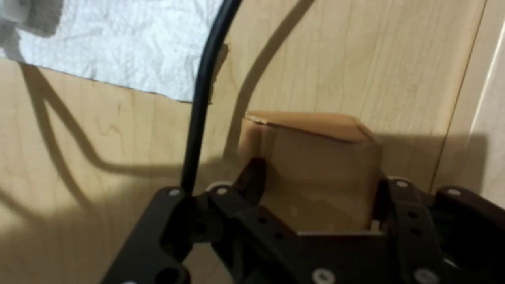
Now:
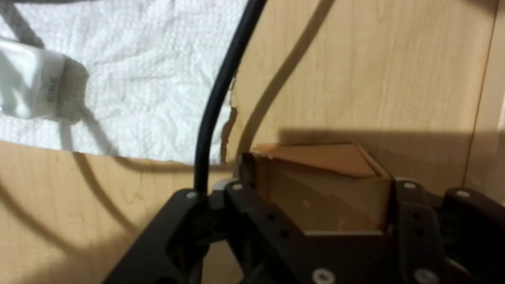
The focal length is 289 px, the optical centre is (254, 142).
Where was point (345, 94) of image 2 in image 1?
[339, 46]
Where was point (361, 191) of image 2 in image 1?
moved
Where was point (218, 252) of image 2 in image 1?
hidden
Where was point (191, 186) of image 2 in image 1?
[172, 124]
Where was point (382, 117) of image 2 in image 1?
[372, 75]
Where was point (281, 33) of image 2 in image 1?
out of view
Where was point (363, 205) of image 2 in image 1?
moved
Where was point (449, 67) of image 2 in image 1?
[441, 32]
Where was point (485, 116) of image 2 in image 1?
[469, 86]
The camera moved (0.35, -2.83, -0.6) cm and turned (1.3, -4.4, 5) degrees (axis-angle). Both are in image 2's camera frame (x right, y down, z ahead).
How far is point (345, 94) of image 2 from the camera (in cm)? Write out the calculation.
Match in image 1: (339, 46)
Lens distortion: small
Without the rotation = (339, 46) rotated by (-1.3, 4.4, -5) degrees = (354, 43)
Parallax in y = 43 - 94 = -51 px
Pixels from centre = 43 - 142 = -99 px
Depth = (focal length * move down - pixels from centre * move ahead) / parallax = (289 * (-2.83) - (-99) * (-0.6)) / (-51) = (-817.87 - 59.4) / (-51) = -877.27 / (-51) = 17.2 cm
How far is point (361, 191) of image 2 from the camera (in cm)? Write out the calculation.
Match in image 1: it moved, so can't triangulate
Estimated depth: about 13.5 cm
